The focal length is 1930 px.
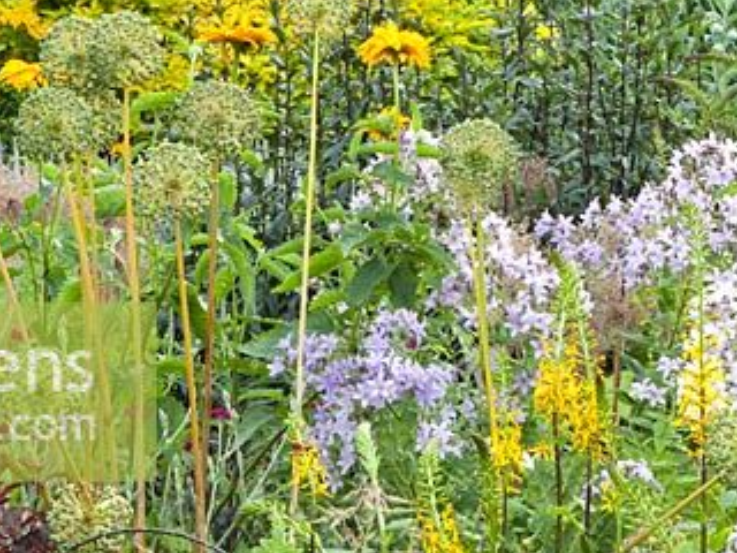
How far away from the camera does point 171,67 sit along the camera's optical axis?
732 cm

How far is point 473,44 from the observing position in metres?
7.84

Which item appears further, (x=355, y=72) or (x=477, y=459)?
(x=355, y=72)

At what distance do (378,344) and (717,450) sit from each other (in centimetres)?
122

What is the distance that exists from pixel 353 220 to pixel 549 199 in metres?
1.78

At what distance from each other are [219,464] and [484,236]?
74cm

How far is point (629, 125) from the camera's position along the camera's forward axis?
19.1 feet

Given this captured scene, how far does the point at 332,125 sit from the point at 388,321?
2.07m

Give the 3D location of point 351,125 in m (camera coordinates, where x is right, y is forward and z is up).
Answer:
(-0.05, 5.48, 0.43)

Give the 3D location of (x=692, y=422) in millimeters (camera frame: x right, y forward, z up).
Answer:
(438, 2585, -198)

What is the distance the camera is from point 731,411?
8.32 ft

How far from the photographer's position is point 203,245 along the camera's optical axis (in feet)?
14.0

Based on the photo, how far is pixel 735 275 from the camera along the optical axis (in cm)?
360

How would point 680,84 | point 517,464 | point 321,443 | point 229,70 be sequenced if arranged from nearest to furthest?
point 517,464
point 321,443
point 680,84
point 229,70

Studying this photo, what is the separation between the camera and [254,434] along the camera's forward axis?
417cm

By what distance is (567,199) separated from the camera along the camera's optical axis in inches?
224

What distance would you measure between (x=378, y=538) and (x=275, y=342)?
99 cm

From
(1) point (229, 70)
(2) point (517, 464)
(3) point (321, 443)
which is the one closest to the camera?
(2) point (517, 464)

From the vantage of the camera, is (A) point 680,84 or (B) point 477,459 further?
(A) point 680,84

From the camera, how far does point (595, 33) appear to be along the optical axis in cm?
643

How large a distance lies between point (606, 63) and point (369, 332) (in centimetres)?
246

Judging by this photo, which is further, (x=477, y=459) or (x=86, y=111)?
(x=477, y=459)

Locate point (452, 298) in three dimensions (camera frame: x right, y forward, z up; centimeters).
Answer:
(16, 364, -4)
